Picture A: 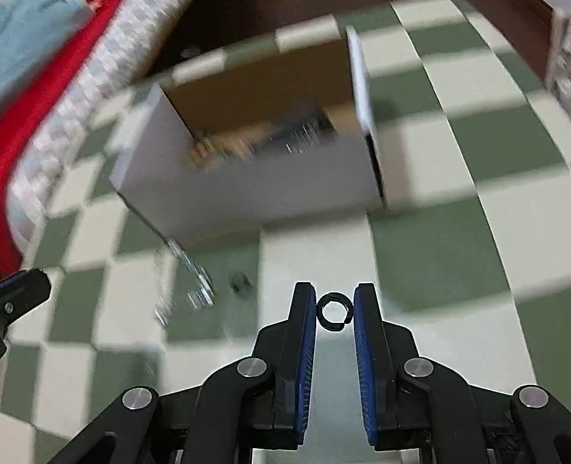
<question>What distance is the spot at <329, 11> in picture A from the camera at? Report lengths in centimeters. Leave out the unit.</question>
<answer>138.9</answer>
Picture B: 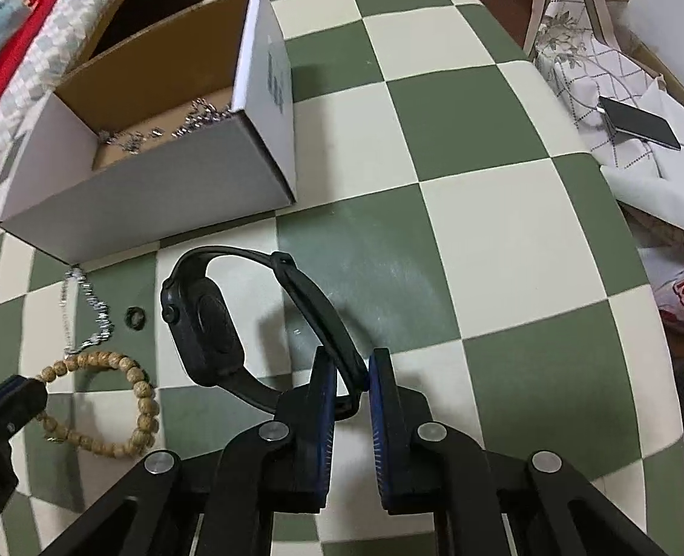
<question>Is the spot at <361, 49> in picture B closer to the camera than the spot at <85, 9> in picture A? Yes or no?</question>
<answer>yes</answer>
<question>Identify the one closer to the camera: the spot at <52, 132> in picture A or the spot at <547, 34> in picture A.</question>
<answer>spot at <52, 132> in picture A</answer>
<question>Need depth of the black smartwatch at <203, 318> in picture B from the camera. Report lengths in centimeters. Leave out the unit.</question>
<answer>11.9</answer>
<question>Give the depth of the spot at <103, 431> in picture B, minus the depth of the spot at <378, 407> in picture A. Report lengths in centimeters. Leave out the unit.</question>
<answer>10.8</answer>
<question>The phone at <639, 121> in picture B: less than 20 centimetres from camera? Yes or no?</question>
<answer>no</answer>
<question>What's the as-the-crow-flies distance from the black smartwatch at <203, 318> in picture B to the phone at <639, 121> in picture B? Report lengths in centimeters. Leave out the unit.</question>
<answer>64.9</answer>
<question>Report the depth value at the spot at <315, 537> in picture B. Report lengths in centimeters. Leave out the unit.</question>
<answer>13.8</answer>
